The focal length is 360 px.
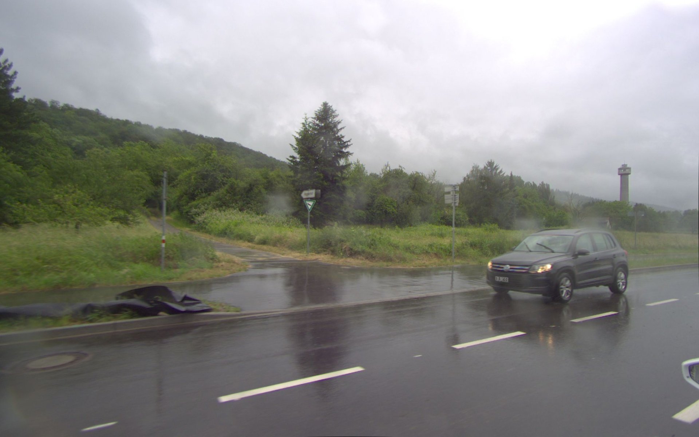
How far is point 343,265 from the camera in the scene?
13.4 metres

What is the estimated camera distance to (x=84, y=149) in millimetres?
27001

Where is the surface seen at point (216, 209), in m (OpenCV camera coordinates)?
(-14.00, -1.11, 37.00)

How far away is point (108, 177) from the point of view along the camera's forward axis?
25.4 m

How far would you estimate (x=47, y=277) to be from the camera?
326 inches

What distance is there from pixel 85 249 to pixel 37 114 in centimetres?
5079

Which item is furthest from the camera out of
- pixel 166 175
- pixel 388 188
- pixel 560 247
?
pixel 166 175

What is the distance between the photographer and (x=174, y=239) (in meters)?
11.9

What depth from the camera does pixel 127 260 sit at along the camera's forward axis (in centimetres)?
1002

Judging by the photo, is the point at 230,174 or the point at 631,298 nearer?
the point at 631,298

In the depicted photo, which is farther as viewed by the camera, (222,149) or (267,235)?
(222,149)

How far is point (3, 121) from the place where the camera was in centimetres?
4169

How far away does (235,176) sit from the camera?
1981 inches

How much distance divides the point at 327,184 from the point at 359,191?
17512 millimetres

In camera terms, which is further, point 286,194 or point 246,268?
point 286,194

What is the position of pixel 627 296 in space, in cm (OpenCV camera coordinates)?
(746, 197, 971)

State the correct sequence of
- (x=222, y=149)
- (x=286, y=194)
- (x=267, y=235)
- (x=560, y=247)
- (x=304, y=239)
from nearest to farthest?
1. (x=560, y=247)
2. (x=304, y=239)
3. (x=267, y=235)
4. (x=222, y=149)
5. (x=286, y=194)

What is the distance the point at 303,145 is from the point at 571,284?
40833 millimetres

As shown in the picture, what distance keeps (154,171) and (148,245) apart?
6184 cm

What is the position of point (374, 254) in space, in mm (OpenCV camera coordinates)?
(979, 1431, 15974)

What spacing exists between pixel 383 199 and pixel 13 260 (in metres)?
51.3

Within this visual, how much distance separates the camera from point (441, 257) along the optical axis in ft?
58.9

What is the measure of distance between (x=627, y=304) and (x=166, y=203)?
61.9 m
